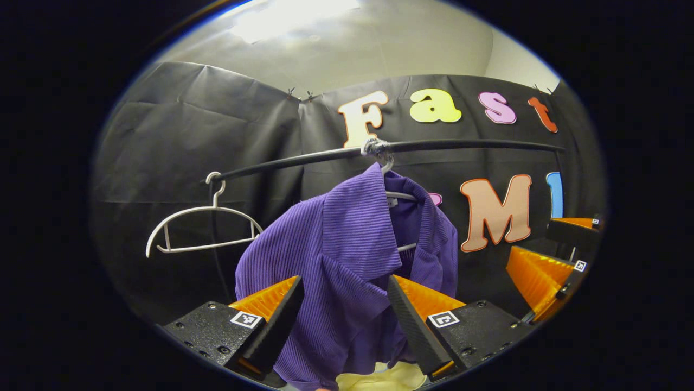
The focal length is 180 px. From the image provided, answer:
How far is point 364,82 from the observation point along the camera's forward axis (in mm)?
720

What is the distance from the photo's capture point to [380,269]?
16.2 centimetres

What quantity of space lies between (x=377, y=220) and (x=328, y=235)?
0.054m

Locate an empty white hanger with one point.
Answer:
(200,228)

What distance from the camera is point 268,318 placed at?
0.214ft

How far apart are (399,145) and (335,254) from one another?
18.9 cm

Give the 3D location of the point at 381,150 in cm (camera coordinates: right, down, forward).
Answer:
(5.3, -7.7, 23.8)

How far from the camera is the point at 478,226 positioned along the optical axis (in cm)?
47.4

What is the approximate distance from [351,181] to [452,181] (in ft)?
1.695

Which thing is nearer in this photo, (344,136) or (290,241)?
(290,241)

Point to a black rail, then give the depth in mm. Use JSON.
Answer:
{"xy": [466, 145], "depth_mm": 210}

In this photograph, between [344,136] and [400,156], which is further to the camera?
[344,136]

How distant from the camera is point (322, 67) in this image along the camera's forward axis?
2.731ft

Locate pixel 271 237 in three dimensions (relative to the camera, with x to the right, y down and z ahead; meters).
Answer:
(-0.074, 0.046, 0.156)

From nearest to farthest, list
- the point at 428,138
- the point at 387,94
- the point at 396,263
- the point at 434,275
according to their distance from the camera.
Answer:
the point at 396,263 < the point at 434,275 < the point at 428,138 < the point at 387,94

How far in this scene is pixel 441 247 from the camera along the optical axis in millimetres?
248

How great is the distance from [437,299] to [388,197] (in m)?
0.179

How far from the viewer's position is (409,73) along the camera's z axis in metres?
0.662

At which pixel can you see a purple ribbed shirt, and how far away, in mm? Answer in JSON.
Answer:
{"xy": [347, 260], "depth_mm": 167}

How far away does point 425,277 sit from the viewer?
0.711 feet
